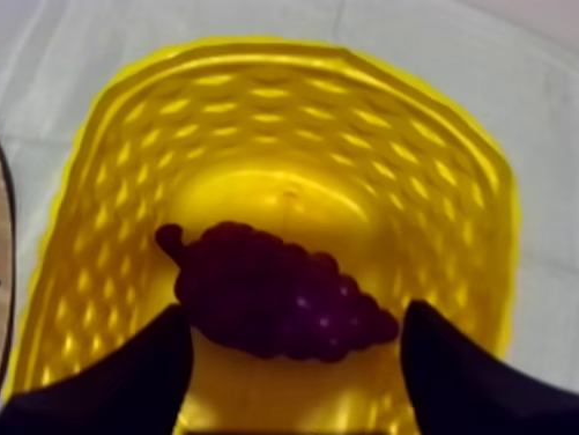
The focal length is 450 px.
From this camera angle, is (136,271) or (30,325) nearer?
(30,325)

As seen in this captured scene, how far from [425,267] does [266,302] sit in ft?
0.27

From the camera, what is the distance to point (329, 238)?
0.26 meters

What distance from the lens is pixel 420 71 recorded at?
303mm

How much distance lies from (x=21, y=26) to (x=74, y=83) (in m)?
0.09

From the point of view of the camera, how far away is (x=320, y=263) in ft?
0.73

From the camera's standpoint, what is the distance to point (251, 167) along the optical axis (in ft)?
0.87

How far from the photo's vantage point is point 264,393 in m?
0.24

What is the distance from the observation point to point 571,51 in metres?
0.33

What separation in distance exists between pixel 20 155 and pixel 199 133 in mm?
137

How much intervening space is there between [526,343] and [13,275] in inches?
12.82

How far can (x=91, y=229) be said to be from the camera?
0.18 m

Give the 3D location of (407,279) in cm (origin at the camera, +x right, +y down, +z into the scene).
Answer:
(6.4, 3.4, 23.9)

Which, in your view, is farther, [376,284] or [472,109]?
[472,109]

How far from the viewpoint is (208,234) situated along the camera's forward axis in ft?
0.73

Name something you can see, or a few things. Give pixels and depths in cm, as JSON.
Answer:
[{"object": "yellow basket", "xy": [202, 115], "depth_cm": 21.1}]

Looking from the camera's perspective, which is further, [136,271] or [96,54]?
[96,54]

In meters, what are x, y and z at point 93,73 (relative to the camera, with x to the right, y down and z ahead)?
(-0.136, -0.099, 0.278)
